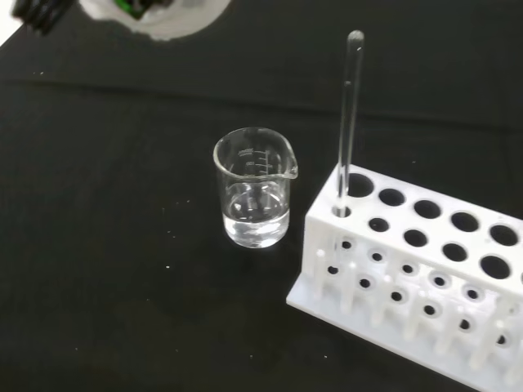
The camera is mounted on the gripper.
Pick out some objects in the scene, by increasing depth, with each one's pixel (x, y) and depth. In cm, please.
- glass stirring rod: [355, 42], 25.8 cm
- white test tube rack: [431, 279], 44.4 cm
- clear glass beaker: [256, 167], 48.1 cm

